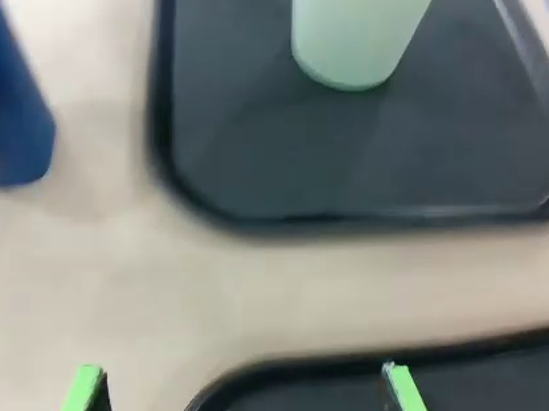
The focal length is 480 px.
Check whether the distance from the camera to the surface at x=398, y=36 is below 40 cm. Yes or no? yes
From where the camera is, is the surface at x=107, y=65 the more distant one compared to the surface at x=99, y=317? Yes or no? yes
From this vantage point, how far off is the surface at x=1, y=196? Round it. around 24 cm
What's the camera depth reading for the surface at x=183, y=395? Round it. around 21 cm
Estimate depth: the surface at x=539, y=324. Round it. around 23 cm
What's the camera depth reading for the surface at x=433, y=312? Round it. around 23 cm
